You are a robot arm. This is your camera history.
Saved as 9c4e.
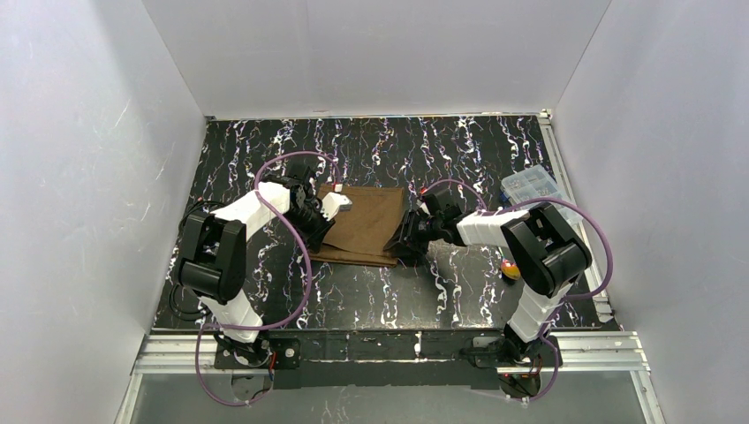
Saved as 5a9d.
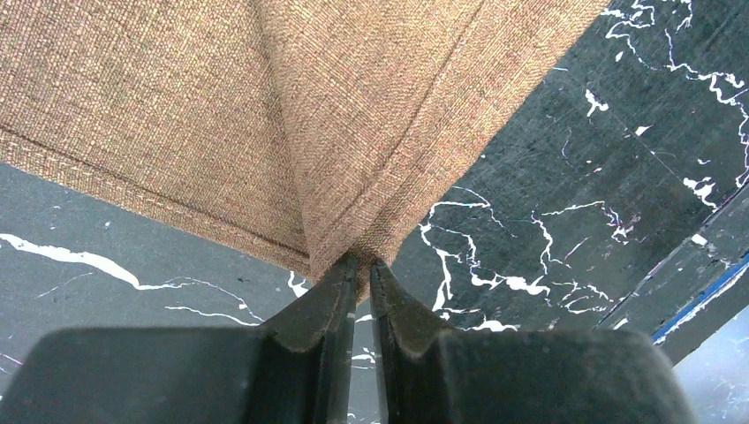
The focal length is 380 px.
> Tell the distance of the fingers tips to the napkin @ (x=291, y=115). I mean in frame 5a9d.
6.0 cm
